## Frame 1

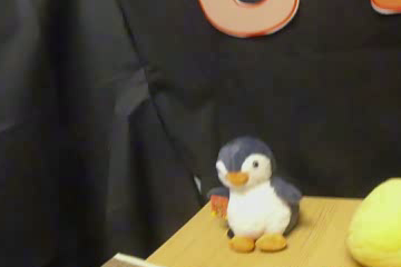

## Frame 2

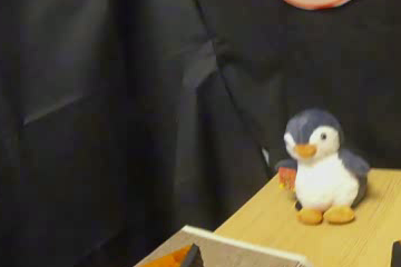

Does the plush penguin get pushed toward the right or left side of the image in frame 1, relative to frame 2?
left
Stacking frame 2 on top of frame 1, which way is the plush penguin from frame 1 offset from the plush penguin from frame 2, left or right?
left
